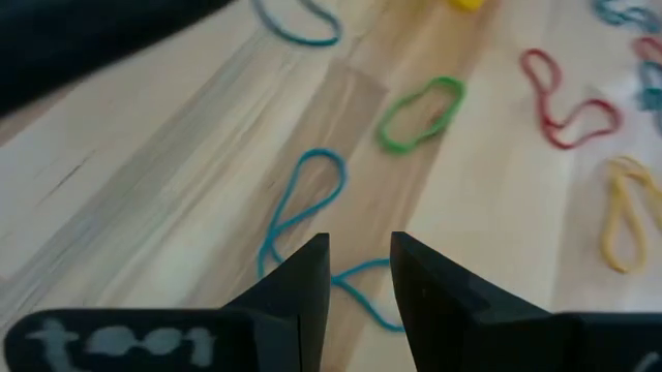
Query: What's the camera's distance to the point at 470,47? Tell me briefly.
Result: Close to 242 millimeters.
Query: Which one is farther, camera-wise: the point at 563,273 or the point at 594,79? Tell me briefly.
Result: The point at 594,79, I'd say.
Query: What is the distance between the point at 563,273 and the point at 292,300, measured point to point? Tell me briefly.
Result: Best guess: 188 millimeters.
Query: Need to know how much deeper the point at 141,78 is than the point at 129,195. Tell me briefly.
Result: Roughly 22 millimeters farther from the camera.
